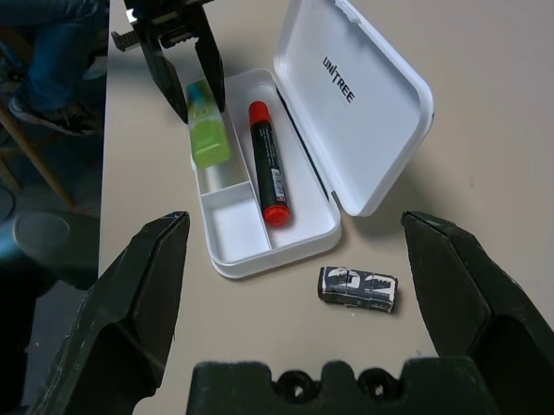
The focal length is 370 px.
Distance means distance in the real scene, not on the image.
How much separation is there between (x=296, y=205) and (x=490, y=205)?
0.391ft

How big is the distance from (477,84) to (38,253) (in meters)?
0.48

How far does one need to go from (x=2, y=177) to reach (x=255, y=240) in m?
1.37

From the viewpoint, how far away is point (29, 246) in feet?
1.37

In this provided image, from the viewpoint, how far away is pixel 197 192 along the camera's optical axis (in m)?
0.27

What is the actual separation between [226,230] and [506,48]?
11.85 inches

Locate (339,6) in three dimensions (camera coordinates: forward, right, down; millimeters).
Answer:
(227, 38, -125)

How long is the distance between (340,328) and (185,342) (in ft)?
0.28

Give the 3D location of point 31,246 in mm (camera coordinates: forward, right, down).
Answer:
(418, -284, 45)

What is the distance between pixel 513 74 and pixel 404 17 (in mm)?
138

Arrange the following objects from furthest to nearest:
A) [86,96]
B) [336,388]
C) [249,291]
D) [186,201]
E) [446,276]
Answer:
[86,96] → [186,201] → [249,291] → [446,276] → [336,388]

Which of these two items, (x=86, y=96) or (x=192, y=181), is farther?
(x=86, y=96)

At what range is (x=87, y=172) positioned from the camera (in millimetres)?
1259

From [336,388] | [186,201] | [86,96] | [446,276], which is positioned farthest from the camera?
[86,96]

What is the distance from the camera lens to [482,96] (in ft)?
0.96

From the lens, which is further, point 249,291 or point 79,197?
point 79,197

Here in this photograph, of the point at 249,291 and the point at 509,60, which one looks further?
the point at 509,60

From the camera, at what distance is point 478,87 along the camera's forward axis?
0.990 feet

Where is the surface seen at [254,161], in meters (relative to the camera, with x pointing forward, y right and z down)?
(0.275, -0.017, -0.034)

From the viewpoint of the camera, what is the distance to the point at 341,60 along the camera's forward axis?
0.24m

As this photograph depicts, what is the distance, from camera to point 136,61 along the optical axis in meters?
0.41

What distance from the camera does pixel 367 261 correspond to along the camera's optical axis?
21.5cm

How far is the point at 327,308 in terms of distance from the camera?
0.20 metres
